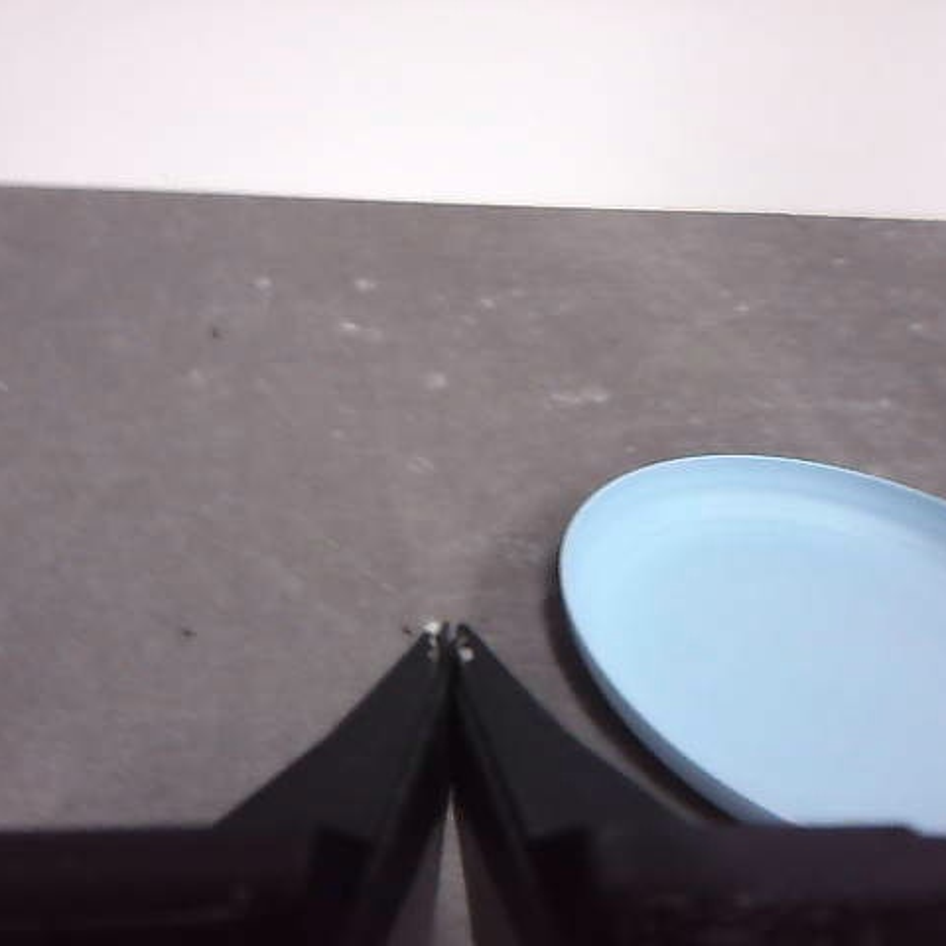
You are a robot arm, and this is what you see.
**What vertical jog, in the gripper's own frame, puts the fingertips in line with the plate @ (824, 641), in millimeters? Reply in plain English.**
For the arm to point straight at the plate @ (824, 641), its up/down shift in the tool frame is 99 mm down.

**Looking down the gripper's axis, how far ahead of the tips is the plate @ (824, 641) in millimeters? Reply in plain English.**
Measured along the approach axis, the fingertips are short of the plate by 178 mm.

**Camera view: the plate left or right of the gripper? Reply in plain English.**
Horizontally, the plate is offset from the gripper to the right.

